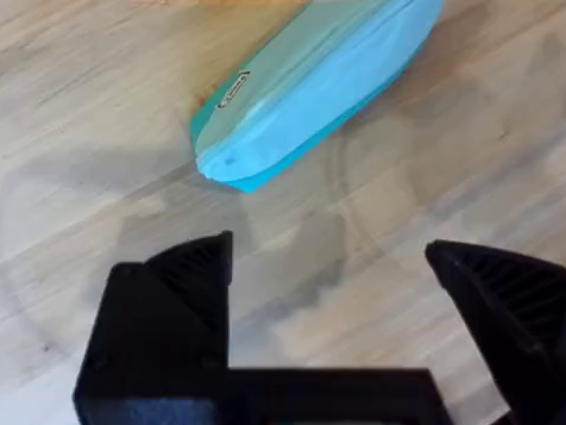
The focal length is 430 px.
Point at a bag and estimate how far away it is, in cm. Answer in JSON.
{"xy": [319, 82], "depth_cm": 27.6}
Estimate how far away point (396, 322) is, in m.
0.395
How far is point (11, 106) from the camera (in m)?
0.325
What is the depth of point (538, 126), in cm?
41.4
